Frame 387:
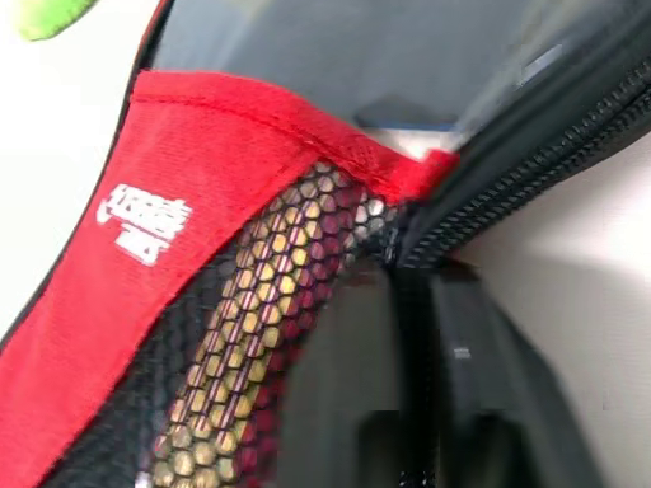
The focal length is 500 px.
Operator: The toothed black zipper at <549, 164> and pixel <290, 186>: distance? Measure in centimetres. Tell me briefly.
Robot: Roughly 4.7 cm in a straight line.
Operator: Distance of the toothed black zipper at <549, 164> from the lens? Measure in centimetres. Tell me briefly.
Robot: It's 8.0 cm away.
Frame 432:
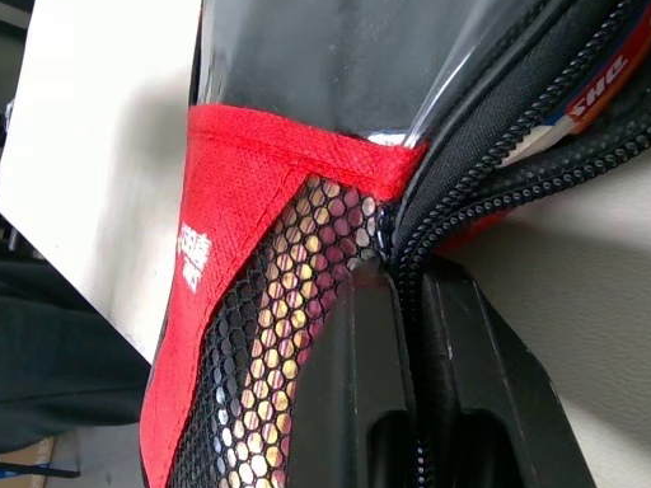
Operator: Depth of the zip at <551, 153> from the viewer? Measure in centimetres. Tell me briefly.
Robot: 7.9 cm, roughly.
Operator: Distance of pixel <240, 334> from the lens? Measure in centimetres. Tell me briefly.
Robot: I'd say 11.4 cm.
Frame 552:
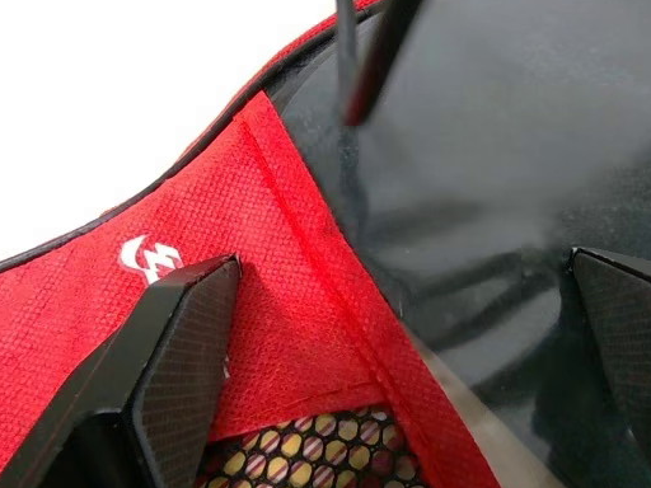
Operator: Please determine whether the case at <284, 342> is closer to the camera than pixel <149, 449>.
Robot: no
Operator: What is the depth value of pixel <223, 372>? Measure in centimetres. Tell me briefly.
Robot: Depth: 8.7 cm.
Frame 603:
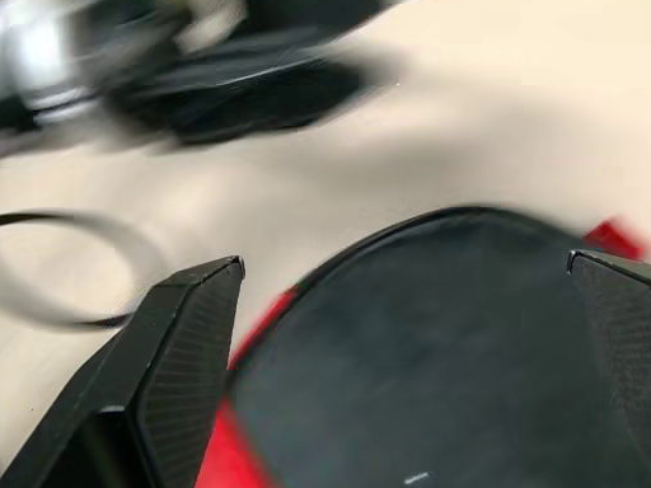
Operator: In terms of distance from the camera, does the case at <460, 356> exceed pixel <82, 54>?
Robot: yes
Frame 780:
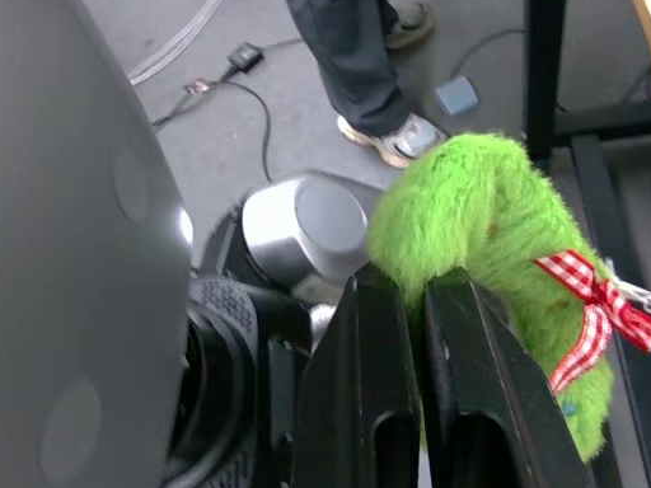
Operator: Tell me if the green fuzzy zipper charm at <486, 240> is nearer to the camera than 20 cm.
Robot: yes
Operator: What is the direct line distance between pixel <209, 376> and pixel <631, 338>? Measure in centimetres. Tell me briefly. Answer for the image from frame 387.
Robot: roughly 7.3 cm
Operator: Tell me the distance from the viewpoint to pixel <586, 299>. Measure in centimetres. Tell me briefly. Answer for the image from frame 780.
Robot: I'd say 10.9 cm.
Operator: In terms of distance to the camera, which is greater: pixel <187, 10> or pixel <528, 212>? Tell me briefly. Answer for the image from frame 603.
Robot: Farther: pixel <528, 212>
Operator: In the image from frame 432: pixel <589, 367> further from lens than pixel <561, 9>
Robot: yes
